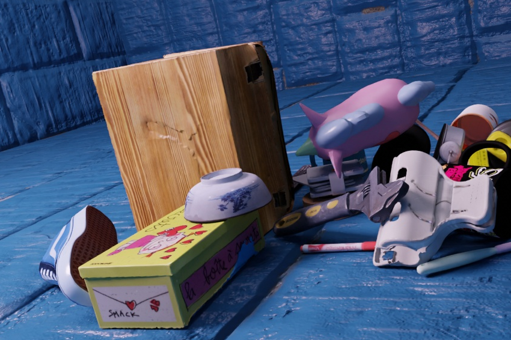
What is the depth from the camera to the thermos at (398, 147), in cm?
91.0
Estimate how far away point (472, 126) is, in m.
1.002
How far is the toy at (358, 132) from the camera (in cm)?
83.4
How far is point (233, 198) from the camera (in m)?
0.684
